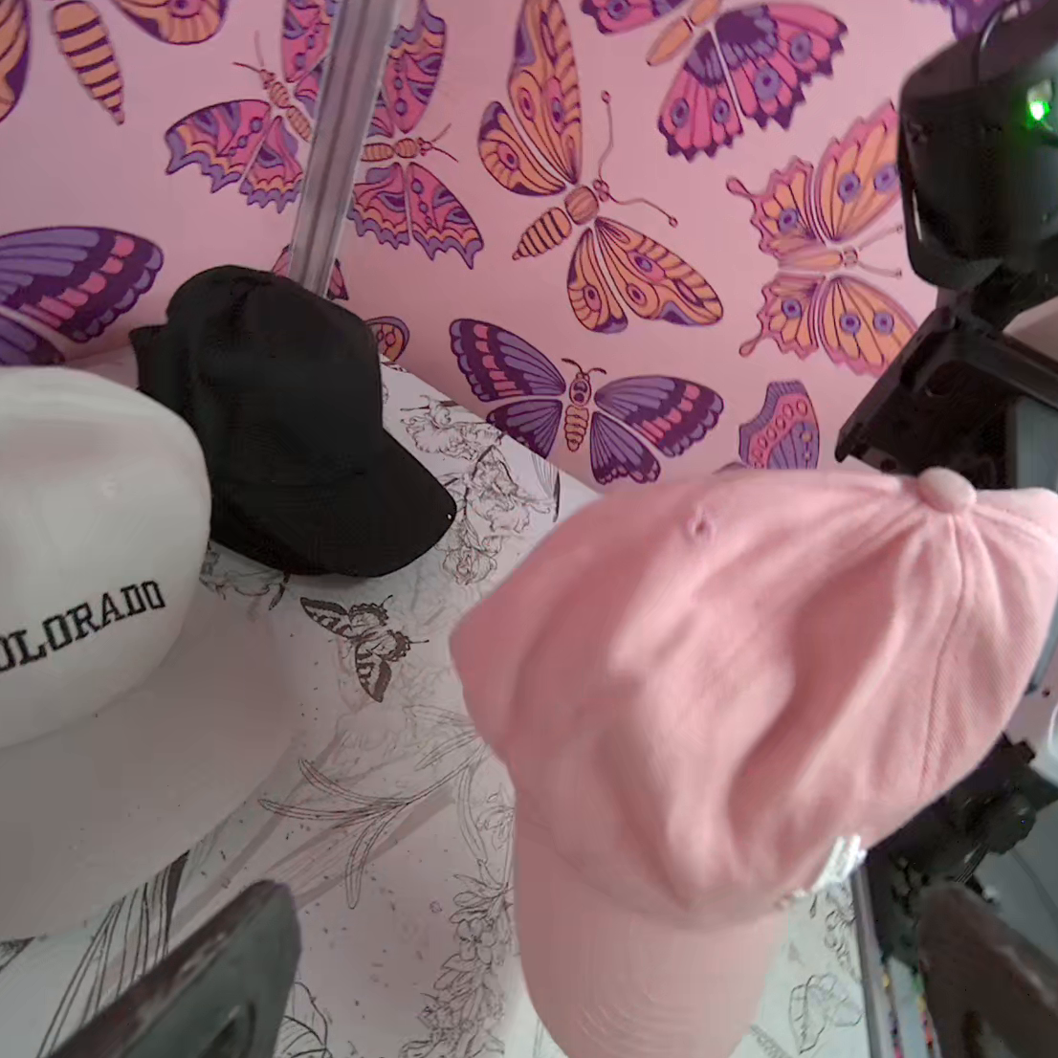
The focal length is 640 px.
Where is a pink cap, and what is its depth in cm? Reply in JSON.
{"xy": [748, 661], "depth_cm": 16.2}
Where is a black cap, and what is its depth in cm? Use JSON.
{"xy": [256, 363], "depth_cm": 39.9}
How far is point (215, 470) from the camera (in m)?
0.41
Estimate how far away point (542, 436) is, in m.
0.80
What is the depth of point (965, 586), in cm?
16.6
